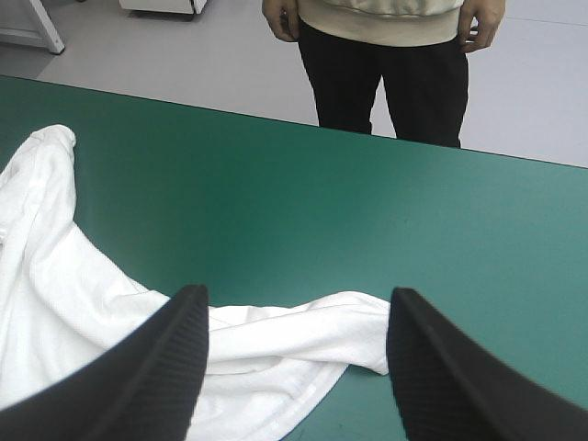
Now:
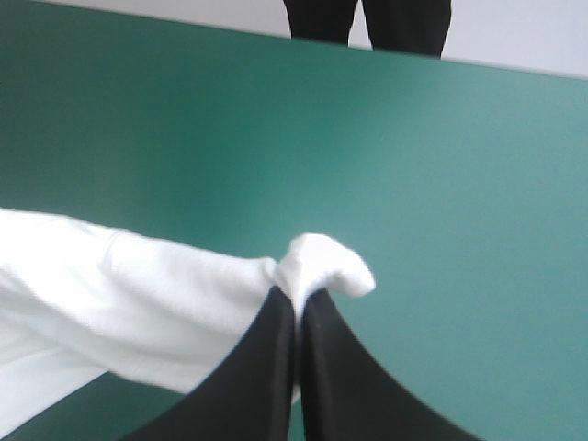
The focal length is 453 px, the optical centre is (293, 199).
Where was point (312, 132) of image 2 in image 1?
[342, 211]
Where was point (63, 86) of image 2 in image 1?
[122, 165]
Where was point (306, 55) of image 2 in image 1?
[336, 141]
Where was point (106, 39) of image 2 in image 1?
[160, 124]
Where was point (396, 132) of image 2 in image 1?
[419, 213]
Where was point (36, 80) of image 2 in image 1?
[98, 158]
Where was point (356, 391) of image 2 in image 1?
on the gripper
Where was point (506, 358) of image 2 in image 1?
out of view
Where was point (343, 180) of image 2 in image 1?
[370, 256]
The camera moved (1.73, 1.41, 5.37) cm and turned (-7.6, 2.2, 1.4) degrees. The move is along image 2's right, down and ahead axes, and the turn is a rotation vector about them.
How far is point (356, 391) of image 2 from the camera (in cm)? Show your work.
Same point in image 1: it moves with the camera, so can't triangulate
Estimated depth ≈ 7.2 cm
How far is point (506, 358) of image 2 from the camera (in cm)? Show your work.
Same point in image 1: out of view, so can't triangulate
Estimated depth ≈ 38.9 cm
